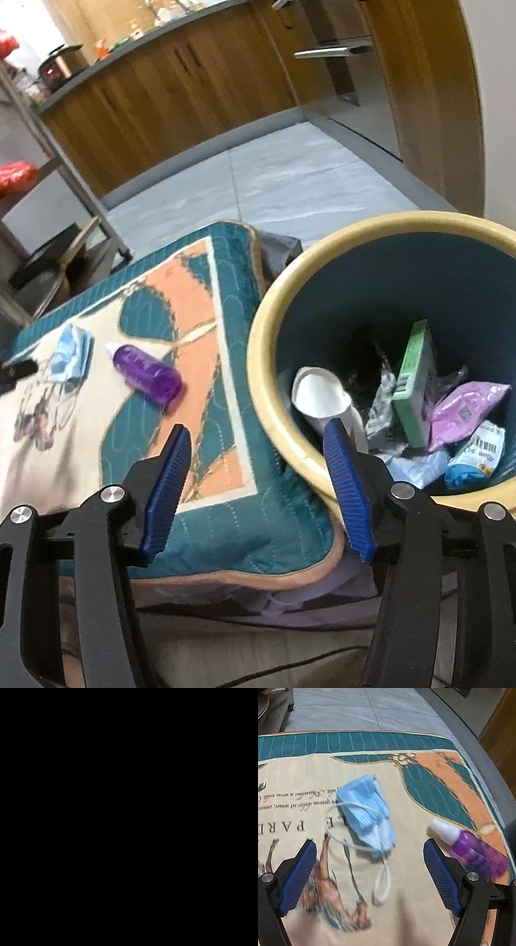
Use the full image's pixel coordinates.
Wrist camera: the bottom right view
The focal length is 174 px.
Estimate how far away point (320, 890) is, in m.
0.15
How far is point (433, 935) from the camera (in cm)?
13.1
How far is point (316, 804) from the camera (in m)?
0.20
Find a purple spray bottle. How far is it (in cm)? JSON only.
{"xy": [475, 850], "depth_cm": 16.7}
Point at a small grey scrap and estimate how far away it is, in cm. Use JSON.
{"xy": [261, 785], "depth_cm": 19.3}
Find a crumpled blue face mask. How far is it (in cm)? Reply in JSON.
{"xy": [365, 811], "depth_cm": 17.5}
